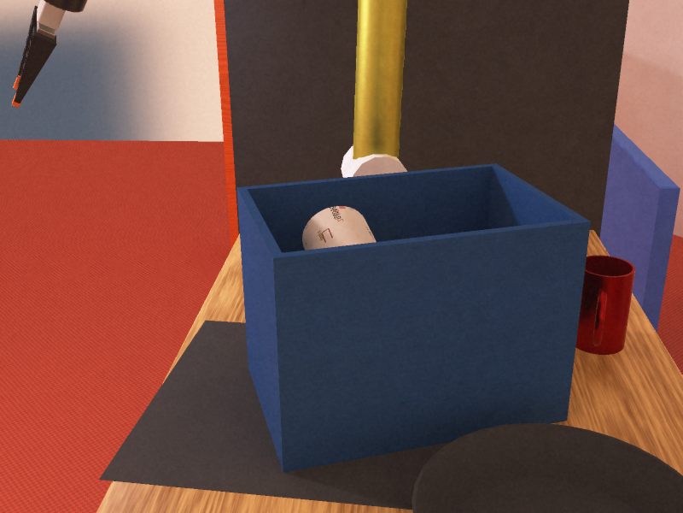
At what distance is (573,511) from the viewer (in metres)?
0.698

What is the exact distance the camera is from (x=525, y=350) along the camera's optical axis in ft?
2.561

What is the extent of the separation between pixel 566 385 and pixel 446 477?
18.3 cm

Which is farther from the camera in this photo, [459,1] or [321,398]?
[459,1]

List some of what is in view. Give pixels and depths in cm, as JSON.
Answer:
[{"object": "mug", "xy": [604, 304], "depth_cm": 90.0}]

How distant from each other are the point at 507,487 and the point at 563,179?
698 millimetres

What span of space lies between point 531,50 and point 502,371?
631mm

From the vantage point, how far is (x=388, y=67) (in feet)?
3.517

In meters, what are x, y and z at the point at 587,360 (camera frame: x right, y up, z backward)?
(0.290, -0.122, -0.943)

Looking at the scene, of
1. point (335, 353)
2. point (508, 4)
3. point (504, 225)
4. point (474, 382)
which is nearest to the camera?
point (335, 353)

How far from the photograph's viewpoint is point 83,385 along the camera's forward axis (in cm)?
261.5

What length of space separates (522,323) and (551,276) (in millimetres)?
53

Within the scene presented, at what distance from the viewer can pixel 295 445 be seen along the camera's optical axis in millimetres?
749

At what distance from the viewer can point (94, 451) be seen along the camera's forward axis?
2.290 m

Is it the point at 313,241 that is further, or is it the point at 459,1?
the point at 459,1

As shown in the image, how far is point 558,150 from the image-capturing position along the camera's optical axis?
1.285 m

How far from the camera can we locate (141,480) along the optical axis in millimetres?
748

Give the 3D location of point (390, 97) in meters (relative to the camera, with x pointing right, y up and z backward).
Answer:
(0.067, 0.217, -1.090)
